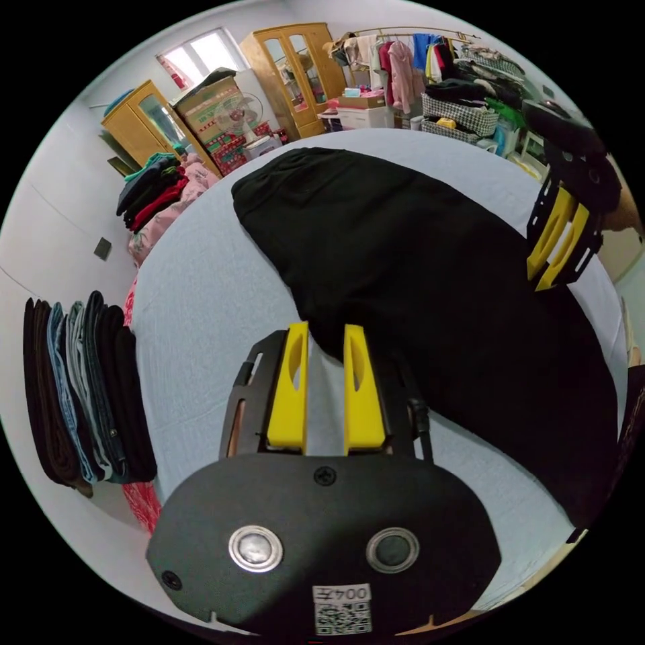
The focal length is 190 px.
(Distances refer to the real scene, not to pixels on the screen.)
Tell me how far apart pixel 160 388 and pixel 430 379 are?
1.183ft

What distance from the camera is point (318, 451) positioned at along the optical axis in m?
0.16

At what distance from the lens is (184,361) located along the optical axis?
22.5cm

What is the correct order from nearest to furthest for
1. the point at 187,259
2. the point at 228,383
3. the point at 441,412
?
the point at 441,412 < the point at 228,383 < the point at 187,259

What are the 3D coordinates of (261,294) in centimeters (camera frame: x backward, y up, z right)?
(-22.4, 4.3, -7.6)

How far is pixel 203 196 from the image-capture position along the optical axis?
38.8cm

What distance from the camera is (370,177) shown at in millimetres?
207

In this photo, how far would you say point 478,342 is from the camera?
0.13 meters

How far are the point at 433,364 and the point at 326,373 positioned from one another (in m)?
0.10

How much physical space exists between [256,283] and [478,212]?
291 millimetres

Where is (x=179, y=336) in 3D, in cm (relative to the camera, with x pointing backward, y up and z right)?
(-24.1, -1.2, -21.9)

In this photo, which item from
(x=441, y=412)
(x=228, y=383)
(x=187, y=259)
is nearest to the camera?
(x=441, y=412)

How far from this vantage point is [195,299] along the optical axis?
0.25 meters

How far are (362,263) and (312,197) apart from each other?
0.13 metres

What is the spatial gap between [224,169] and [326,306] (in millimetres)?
2388

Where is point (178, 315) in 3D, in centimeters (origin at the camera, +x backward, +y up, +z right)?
(-25.6, 2.2, -23.7)

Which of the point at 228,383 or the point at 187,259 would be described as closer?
the point at 228,383

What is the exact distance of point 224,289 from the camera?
244mm

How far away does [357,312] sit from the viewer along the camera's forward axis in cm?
16.6

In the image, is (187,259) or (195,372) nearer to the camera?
(195,372)

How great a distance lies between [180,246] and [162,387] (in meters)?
0.30

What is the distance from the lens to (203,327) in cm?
23.3

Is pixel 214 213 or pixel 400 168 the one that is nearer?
pixel 400 168
